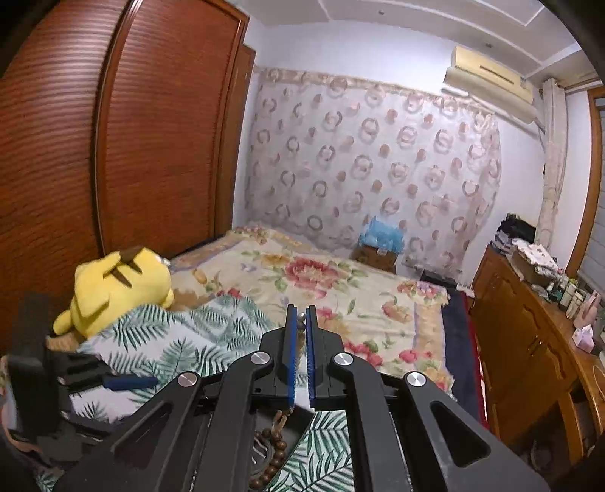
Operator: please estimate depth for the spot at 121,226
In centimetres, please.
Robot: 74.7 centimetres
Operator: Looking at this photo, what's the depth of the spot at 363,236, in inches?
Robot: 77.3 inches
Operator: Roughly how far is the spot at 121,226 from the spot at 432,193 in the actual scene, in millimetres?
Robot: 2088 millimetres
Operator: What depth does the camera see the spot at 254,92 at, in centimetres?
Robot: 184.5 centimetres
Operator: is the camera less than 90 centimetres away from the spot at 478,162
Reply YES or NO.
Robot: NO
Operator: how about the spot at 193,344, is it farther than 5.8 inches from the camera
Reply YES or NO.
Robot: YES
